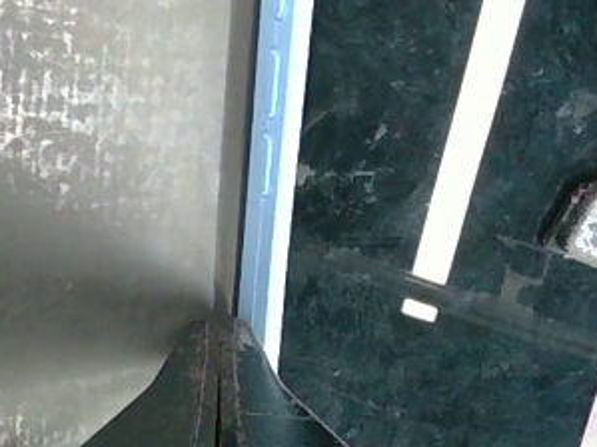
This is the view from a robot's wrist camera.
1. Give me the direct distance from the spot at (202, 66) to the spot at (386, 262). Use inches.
2.1 in.
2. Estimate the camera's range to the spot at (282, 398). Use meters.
0.102 m.
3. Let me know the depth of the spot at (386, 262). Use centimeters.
15.2 cm.
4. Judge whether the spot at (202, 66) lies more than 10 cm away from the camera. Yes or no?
Yes.
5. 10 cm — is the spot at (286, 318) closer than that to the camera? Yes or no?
No.
